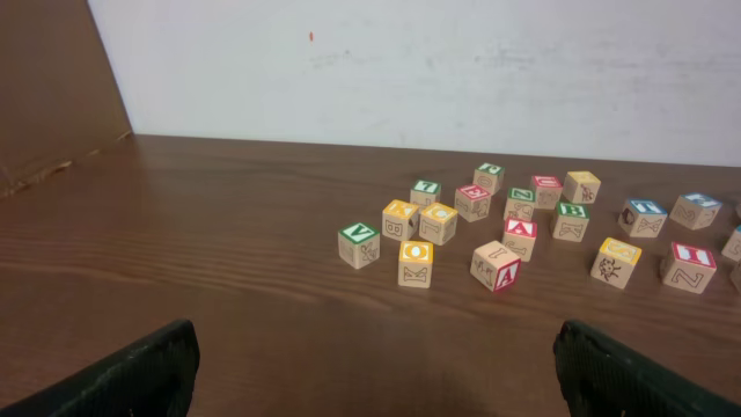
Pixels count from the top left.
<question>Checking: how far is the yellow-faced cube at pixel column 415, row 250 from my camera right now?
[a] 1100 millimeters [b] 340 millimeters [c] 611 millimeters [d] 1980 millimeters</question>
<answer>[b] 340 millimeters</answer>
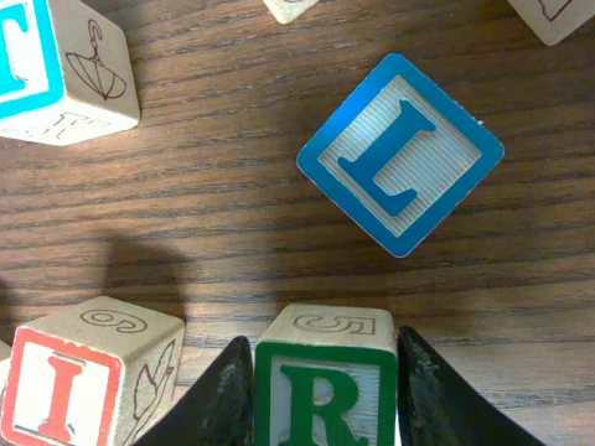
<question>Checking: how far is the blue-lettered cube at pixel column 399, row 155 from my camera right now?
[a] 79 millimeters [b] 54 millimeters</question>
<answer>[a] 79 millimeters</answer>
